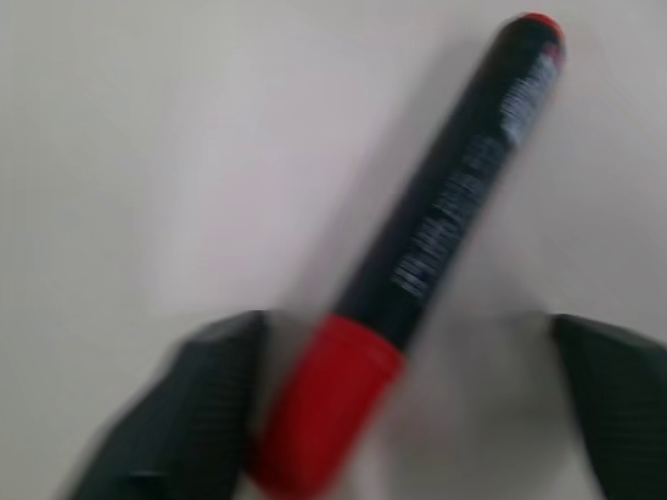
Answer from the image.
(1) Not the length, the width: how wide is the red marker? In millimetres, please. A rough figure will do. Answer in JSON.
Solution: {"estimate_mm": 14}
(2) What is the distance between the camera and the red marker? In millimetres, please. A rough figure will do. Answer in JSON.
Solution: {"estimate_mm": 85}
